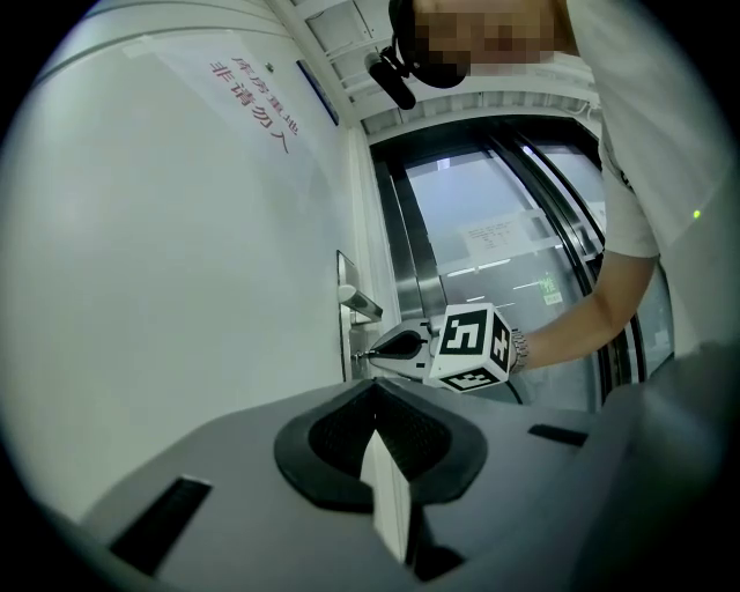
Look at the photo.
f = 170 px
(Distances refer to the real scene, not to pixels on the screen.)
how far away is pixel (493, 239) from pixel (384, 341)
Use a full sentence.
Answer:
The real-world distance between pixel (384, 341) and pixel (493, 239) is approximately 79.3 centimetres.
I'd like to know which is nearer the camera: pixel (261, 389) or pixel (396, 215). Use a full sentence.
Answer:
Weighing pixel (261, 389) against pixel (396, 215) for camera distance, the nearer is pixel (261, 389).
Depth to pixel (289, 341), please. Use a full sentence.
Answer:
As far as I can tell, pixel (289, 341) is 17.1 centimetres from the camera.
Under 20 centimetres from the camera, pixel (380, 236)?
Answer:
no
